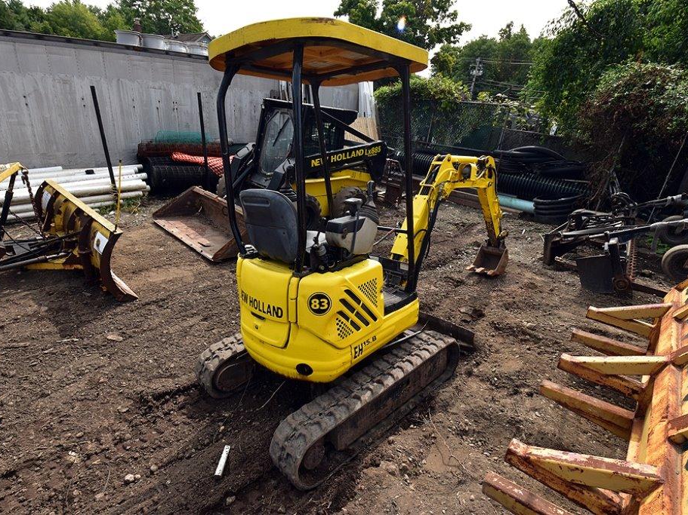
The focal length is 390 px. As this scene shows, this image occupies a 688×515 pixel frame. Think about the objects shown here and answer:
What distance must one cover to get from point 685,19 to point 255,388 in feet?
36.7

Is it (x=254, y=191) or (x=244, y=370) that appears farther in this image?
(x=244, y=370)

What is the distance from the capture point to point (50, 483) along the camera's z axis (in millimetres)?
2510

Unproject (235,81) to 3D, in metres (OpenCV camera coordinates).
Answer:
(-3.48, -5.63, 12.21)

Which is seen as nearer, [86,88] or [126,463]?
[126,463]

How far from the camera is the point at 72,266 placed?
510 cm

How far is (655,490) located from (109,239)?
16.6ft

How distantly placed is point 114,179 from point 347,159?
5.98m

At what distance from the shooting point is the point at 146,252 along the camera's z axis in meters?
6.25

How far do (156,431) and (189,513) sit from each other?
81 cm

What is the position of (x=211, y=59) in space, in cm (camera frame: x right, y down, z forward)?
(-90, -133, 257)

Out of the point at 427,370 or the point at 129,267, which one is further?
the point at 129,267

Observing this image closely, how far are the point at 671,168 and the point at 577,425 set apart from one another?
7623 mm

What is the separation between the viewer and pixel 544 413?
3.28 metres

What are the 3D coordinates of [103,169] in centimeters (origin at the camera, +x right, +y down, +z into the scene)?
(-598, -219, 937)

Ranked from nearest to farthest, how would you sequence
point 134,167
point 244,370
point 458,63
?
1. point 244,370
2. point 134,167
3. point 458,63

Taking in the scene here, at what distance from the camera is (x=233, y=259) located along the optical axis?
611cm

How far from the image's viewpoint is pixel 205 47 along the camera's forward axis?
1379 centimetres

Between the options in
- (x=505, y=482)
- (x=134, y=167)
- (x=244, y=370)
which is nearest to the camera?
(x=505, y=482)

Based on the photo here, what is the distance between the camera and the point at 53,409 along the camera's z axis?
3.10 meters

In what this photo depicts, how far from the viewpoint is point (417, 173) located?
12646 millimetres

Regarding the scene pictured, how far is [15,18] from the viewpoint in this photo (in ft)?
96.1

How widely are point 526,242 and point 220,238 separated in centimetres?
578
